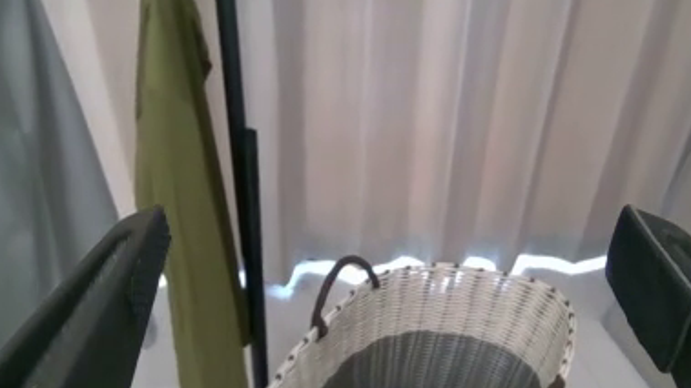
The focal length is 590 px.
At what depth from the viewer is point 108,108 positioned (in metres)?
1.362

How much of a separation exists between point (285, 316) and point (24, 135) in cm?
89.0

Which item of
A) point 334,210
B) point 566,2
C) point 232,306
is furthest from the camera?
point 334,210

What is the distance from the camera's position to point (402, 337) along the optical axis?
38.78 inches

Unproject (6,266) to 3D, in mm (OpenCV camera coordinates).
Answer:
(-415, 89, 712)

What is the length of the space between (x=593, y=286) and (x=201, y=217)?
4.351 feet

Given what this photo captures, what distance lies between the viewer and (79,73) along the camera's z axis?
131.4cm

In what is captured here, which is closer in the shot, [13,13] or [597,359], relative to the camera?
[13,13]

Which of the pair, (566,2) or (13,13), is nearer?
(13,13)

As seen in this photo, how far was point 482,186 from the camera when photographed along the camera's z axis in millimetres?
1543

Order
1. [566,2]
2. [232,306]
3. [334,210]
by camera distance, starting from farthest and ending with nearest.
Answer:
[334,210] → [566,2] → [232,306]

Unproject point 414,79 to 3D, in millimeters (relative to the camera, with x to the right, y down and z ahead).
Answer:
(157, -260, 1365)

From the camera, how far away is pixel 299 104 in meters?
1.370

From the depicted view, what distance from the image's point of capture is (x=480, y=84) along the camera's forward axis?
1.376 m

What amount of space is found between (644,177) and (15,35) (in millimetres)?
1487

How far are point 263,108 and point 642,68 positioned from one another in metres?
0.896

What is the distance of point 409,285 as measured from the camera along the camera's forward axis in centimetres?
92.8

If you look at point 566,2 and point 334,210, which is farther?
point 334,210

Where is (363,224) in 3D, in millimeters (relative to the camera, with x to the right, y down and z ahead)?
(48, 83, 1574)

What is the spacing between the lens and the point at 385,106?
1.393m

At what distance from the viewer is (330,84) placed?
135.2cm

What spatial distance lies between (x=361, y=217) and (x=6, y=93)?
999mm

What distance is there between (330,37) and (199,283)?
34.17 inches
